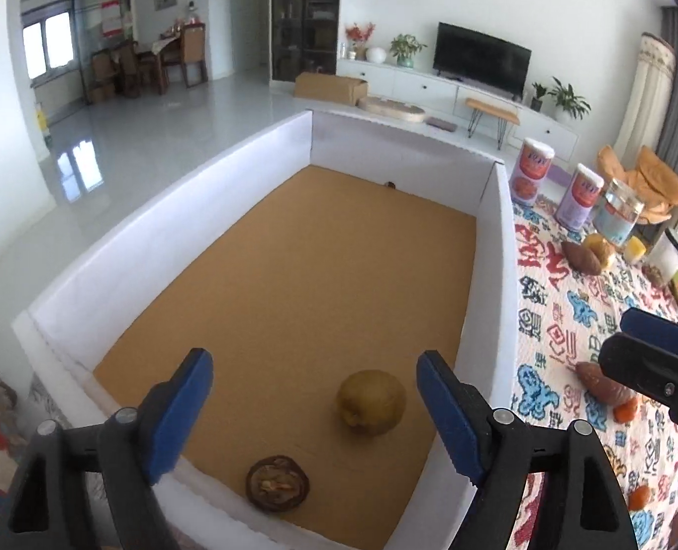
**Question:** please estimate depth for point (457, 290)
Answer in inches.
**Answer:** 12.6 in.

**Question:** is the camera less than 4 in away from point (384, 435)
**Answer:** No.

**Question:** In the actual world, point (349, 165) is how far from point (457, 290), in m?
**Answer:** 0.252 m.

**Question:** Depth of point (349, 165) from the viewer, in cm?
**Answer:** 44.8 cm.

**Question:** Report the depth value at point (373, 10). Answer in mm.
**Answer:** 2046 mm.

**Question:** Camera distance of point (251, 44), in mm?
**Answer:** 3315 mm.

